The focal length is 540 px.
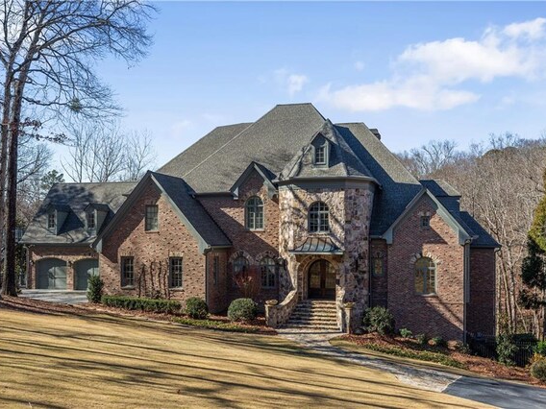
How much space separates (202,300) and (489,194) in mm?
27847

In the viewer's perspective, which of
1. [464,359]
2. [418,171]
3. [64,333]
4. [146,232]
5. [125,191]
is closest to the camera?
[64,333]

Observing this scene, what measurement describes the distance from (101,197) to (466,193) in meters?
33.3

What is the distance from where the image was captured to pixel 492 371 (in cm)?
2226

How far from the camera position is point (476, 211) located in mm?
48647

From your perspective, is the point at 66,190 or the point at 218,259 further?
the point at 66,190

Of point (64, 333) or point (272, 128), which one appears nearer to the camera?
point (64, 333)

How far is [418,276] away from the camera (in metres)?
27.0

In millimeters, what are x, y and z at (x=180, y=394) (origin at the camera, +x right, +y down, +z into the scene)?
(-2066, 4228, 11965)

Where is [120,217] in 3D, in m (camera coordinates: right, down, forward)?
(-8.35, 0.71, 29.37)

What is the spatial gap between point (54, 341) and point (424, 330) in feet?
58.1

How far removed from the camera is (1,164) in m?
22.7

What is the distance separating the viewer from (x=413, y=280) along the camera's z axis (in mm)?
26911

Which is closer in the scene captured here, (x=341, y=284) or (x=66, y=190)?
(x=341, y=284)

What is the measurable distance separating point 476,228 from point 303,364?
1588cm

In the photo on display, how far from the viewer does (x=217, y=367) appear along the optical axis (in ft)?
50.3

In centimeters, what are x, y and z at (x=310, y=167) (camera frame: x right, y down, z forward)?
(190, -190, 2768)

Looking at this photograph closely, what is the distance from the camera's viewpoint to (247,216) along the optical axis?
29.9 metres

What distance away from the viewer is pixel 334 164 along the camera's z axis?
89.7 feet

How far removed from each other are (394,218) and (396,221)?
114 centimetres

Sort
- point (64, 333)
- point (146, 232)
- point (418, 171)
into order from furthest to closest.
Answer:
point (418, 171) → point (146, 232) → point (64, 333)

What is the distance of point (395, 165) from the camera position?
101 ft

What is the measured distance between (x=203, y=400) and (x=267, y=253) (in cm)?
1780
